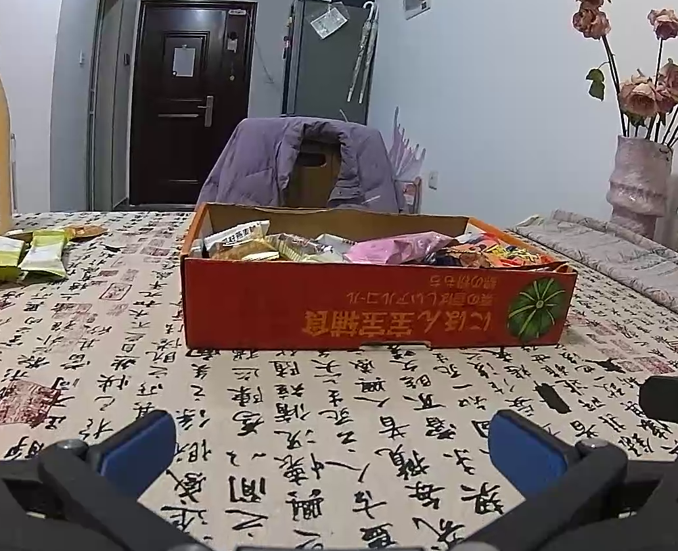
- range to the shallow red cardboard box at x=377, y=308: 36 cm
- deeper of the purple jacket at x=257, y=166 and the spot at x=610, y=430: the purple jacket at x=257, y=166
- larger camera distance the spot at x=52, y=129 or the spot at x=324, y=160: the spot at x=52, y=129
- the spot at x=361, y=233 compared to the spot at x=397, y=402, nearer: the spot at x=397, y=402
